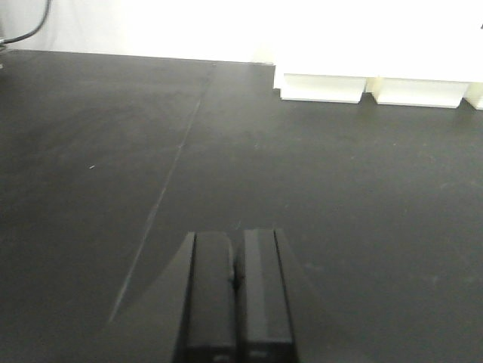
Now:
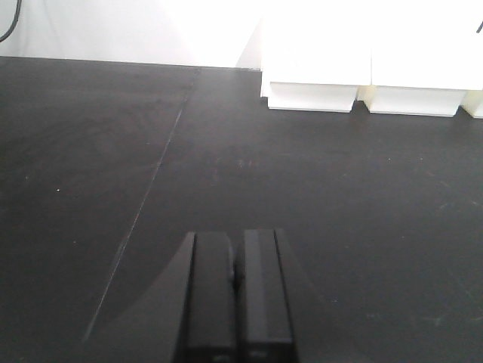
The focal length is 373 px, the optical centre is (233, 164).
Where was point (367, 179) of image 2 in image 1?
[373, 162]
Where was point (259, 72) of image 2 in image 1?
[273, 66]
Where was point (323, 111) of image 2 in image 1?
[333, 102]
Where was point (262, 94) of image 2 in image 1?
[275, 86]
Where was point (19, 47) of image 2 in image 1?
[47, 41]
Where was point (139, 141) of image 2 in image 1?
[162, 126]
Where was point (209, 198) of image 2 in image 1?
[228, 175]
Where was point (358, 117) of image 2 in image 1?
[366, 108]
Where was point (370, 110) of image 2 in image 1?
[378, 102]
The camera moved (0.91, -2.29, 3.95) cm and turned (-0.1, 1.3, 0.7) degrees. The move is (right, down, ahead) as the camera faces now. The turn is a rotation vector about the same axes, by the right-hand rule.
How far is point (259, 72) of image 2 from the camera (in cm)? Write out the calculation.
In image 1: (273, 66)
Lens distortion: small
Corrected for the turn = (273, 66) rotated by (0.1, -1.3, -0.7) degrees = (263, 65)
Disparity in y = 65 - 72 = -7 px, too small to triangulate
Depth by eye ≈ 73.4 cm
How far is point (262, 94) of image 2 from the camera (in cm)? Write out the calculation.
In image 1: (275, 86)
Lens distortion: small
Corrected for the turn = (275, 86) rotated by (0.1, -1.3, -0.7) degrees = (266, 85)
Disparity in y = 85 - 94 = -9 px, too small to triangulate
Depth by eye ≈ 61.8 cm
